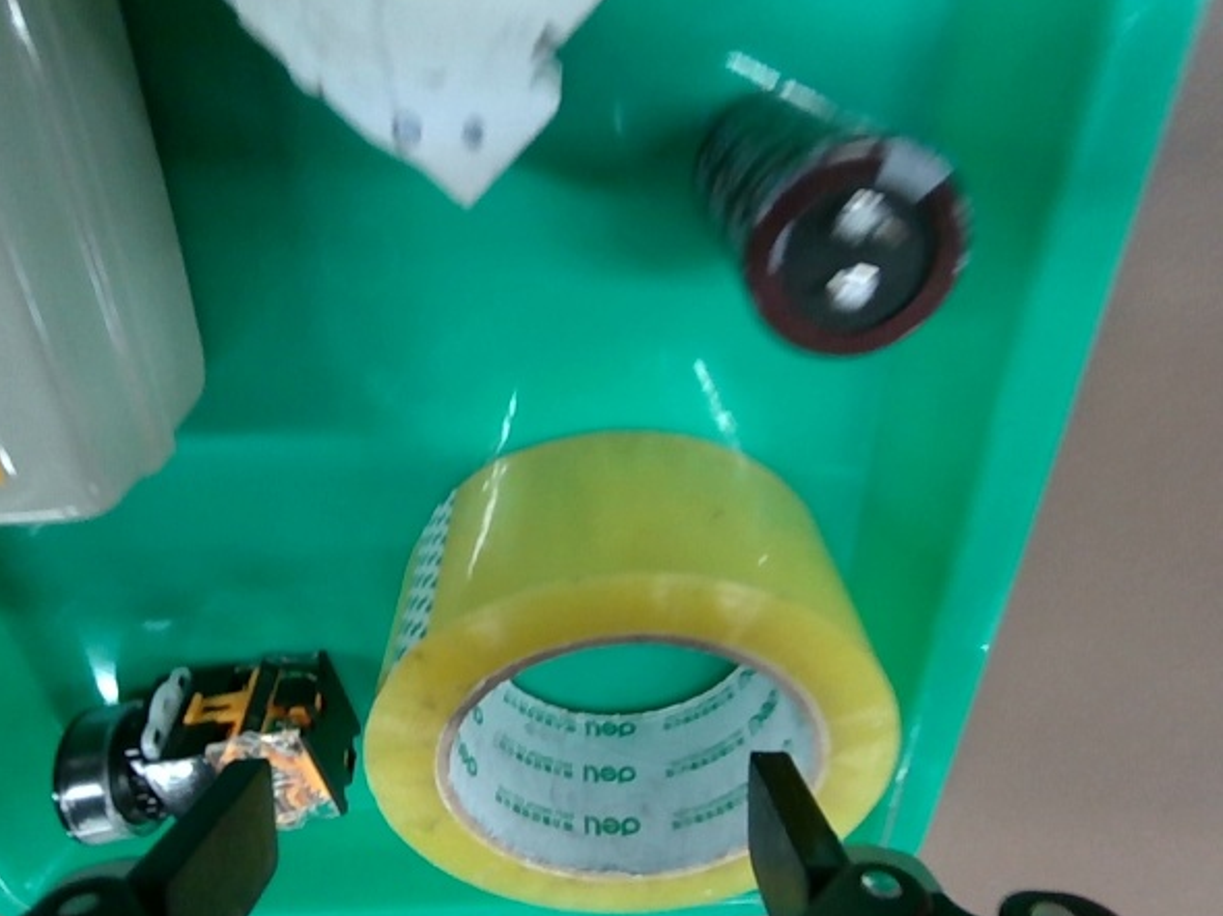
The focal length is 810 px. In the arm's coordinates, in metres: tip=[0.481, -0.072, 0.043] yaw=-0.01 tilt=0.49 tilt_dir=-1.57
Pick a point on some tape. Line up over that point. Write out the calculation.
Tape: pixel (633, 666)
Spot straight below the gripper: (523, 608)
Offset right in the image ~ 0.028 m
Offset up in the image ~ -0.022 m
Image right, in the arm's axes = (cos(yaw), sin(yaw)) = (cos(-0.01), sin(-0.01)) = (1.000, -0.010)
Image up, in the arm's axes = (-sin(yaw), cos(yaw)) = (0.010, 1.000)
Move = offset right * image right + offset up * image up = 0.028 * (1.000, -0.010) + (-0.022) * (0.010, 1.000) = (0.028, -0.022) m
Target = tip + move = (0.481, -0.072) + (0.028, -0.022) = (0.509, -0.094) m
Distance to move = sqrt(0.028**2 + (-0.022)**2) = 0.036 m
Lined up to begin with (within 0.02 m)? 0.036 >= 0.02, so no
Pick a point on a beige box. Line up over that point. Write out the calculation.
Beige box: pixel (21, 270)
Spot straight below the gripper: (523, 608)
Offset right in the image ~ -0.062 m
Offset up in the image ~ 0.106 m
Image right, in the arm's axes = (cos(yaw), sin(yaw)) = (cos(-0.01), sin(-0.01)) = (1.000, -0.010)
Image up, in the arm's axes = (-sin(yaw), cos(yaw)) = (0.010, 1.000)
Move = offset right * image right + offset up * image up = -0.062 * (1.000, -0.010) + 0.106 * (0.010, 1.000) = (-0.061, 0.107) m
Target = tip + move = (0.481, -0.072) + (-0.061, 0.107) = (0.420, 0.035) m
Distance to move = sqrt((-0.061)**2 + 0.107**2) = 0.123 m
Lined up to begin with (within 0.02 m)? 0.123 >= 0.02, so no
